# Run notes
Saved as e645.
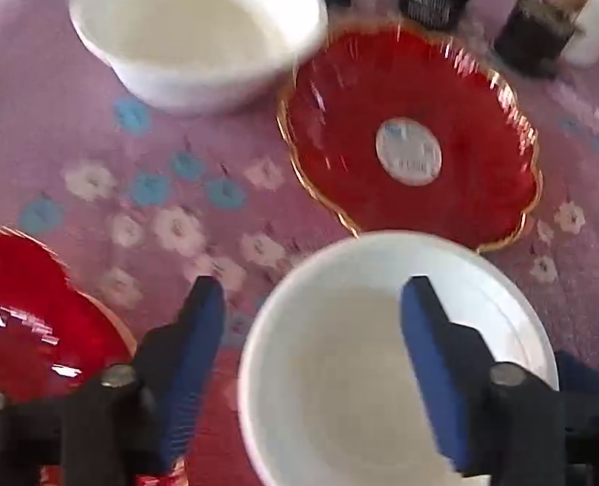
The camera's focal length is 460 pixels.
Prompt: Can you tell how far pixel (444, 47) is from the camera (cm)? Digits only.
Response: 26.6

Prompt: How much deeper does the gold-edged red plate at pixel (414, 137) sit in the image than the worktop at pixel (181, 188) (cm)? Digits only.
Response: 3.9

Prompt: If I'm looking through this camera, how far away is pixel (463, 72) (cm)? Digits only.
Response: 26.8

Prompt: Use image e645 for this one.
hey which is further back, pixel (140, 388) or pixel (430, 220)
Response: pixel (430, 220)

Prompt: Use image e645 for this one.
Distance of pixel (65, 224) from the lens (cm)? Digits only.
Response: 20.8

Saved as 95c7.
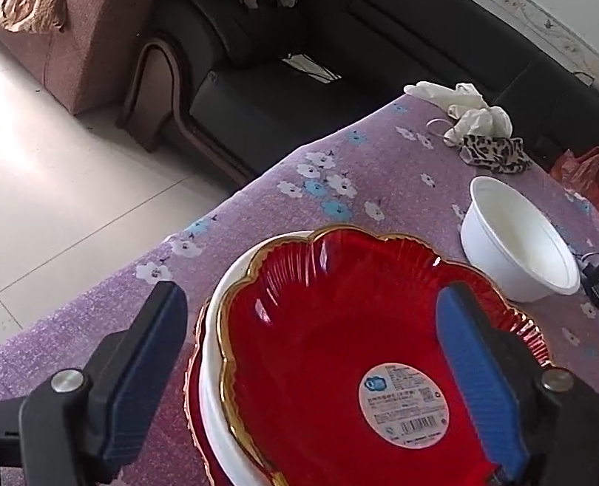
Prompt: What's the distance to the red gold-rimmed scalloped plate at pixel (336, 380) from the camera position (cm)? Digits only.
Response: 17.6

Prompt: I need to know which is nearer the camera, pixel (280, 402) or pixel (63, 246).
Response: pixel (280, 402)

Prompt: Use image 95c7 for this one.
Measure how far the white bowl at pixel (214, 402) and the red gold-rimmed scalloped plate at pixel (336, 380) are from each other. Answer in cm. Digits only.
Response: 6.0

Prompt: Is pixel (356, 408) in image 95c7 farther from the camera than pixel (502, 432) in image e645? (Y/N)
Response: Y

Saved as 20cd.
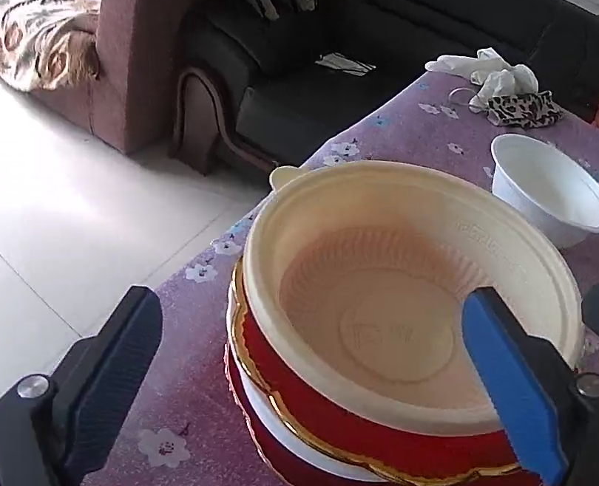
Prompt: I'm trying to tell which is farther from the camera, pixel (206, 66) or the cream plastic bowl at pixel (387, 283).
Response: pixel (206, 66)

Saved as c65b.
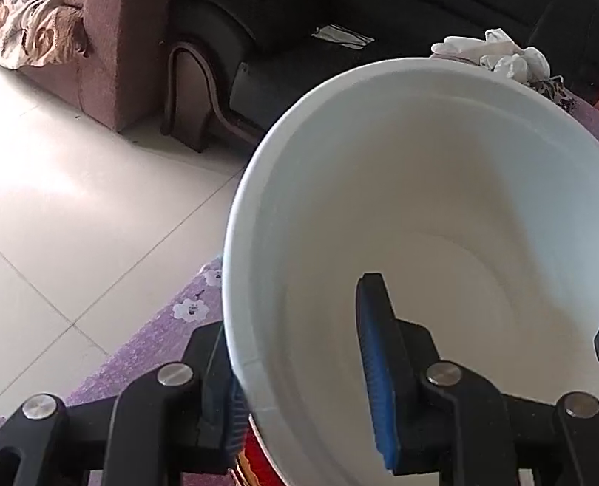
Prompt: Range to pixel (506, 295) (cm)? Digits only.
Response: 16.0

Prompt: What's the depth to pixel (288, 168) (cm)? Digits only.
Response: 12.0

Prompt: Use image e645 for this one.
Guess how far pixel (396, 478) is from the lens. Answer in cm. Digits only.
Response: 17.4

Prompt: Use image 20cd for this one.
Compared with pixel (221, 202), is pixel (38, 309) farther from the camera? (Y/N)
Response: N

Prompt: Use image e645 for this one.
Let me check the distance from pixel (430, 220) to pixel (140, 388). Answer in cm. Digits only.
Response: 20.2

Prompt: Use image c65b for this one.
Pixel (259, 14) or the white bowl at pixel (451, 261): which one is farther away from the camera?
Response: pixel (259, 14)

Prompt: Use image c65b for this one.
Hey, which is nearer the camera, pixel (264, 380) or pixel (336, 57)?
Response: pixel (264, 380)

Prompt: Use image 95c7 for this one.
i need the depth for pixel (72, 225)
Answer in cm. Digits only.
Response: 111.6

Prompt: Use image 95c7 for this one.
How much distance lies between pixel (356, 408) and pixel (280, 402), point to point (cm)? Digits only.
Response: 3.8

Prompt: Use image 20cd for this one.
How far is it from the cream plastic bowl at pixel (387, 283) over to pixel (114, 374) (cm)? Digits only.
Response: 15.7

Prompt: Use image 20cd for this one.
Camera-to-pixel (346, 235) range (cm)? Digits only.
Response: 22.3

